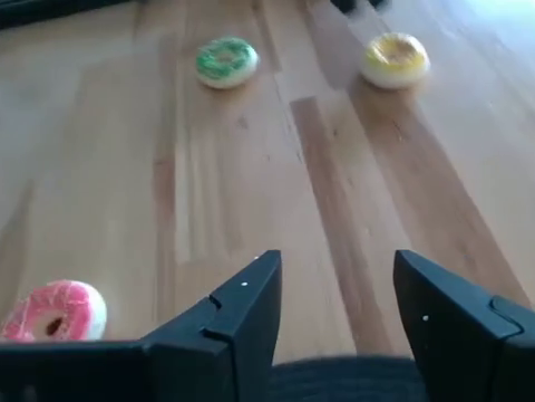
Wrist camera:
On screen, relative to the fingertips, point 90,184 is higher.
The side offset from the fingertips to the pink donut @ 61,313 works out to 13 centimeters to the left.
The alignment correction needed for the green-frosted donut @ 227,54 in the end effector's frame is 8 centimeters to the left and 7 centimeters up.
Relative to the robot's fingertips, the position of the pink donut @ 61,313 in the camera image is lower.
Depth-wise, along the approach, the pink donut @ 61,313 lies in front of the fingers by 5 centimeters.
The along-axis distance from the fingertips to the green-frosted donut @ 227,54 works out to 22 centimeters.
